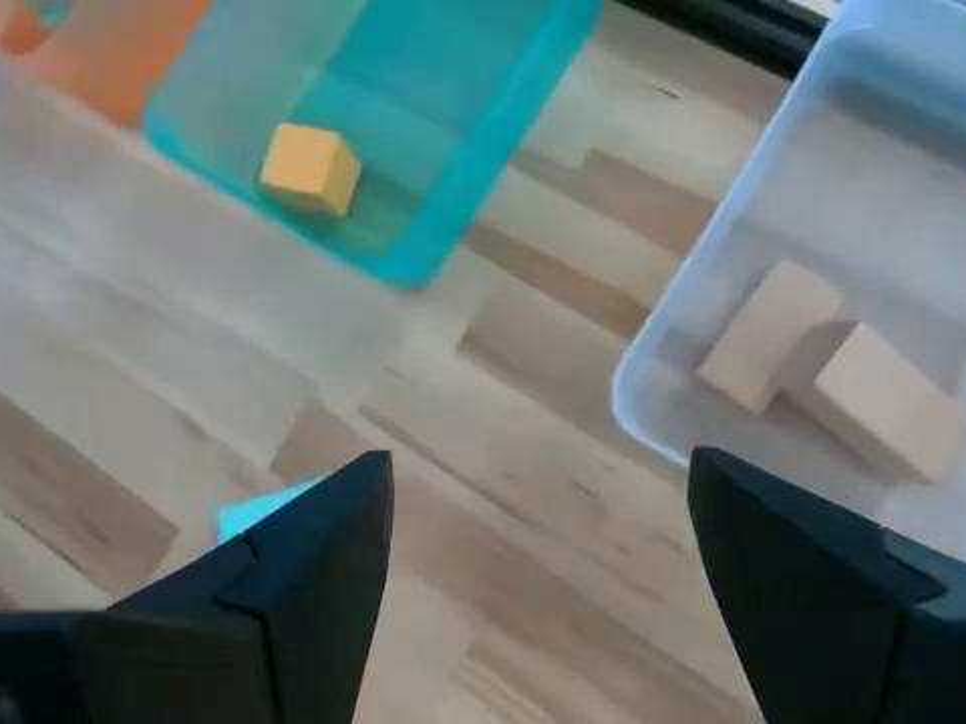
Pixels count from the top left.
If the small orange block seen at [310, 169] and the tan block seen at [793, 302] got mixed up and traded places, where would the small orange block seen at [310, 169] sit relative to the tan block seen at [793, 302] afterward, right or left?
Answer: right
Would the tan block seen at [793, 302] sit on the left once the photo is rotated through 180 degrees?
Answer: yes
If you had to point to where the small orange block seen at [310, 169] is, would you point right or left of centre?
Answer: left
